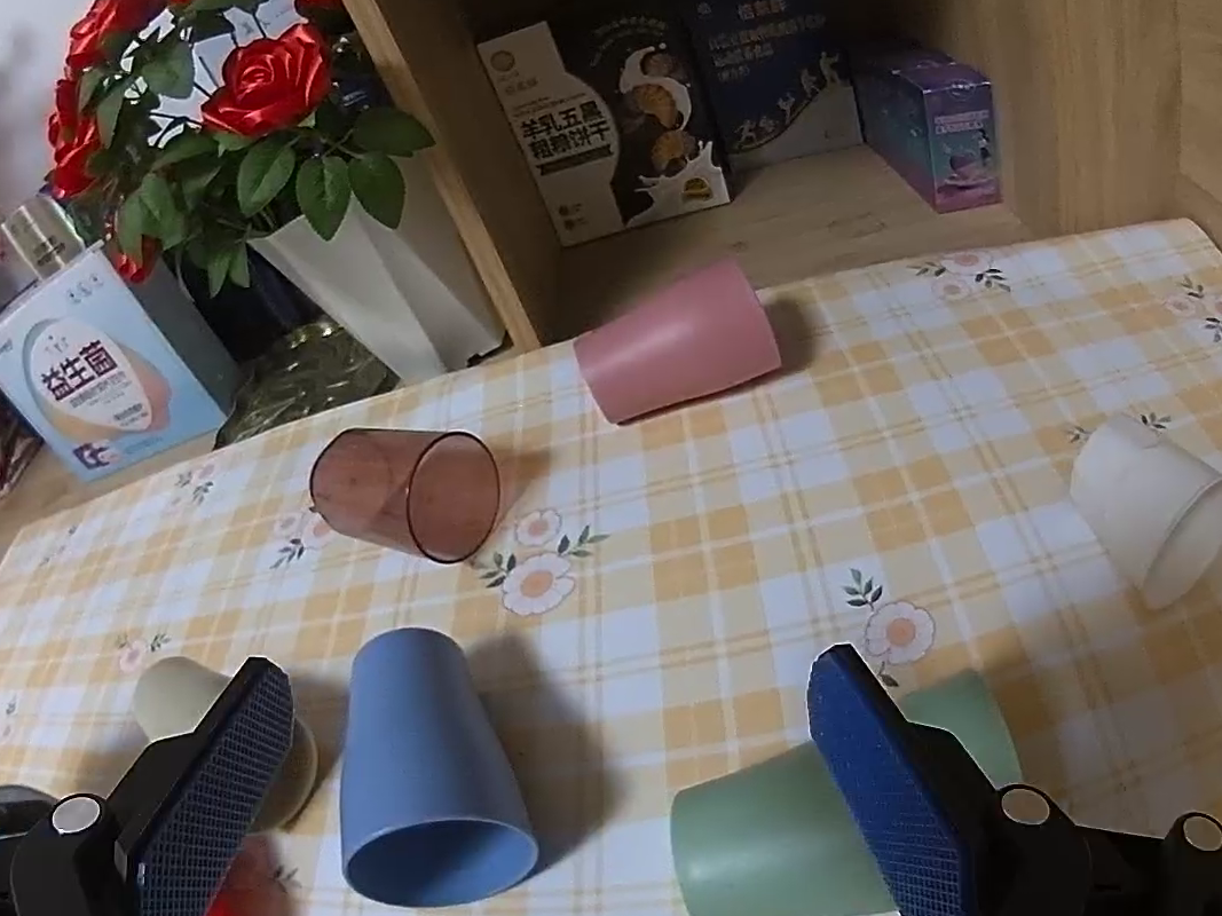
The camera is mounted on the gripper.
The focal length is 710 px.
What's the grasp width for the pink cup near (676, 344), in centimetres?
roughly 6.5 centimetres

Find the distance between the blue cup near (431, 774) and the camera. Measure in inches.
Somewhere near 8.9 inches.

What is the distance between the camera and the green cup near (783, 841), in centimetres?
The green cup near (783, 841) sits about 17.3 centimetres away.

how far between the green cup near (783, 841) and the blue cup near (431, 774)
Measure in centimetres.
~11.8 centimetres

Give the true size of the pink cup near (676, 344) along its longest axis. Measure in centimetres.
Maybe 10.7 centimetres.

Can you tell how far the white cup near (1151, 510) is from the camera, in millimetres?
The camera is 198 millimetres from the white cup near (1151, 510).

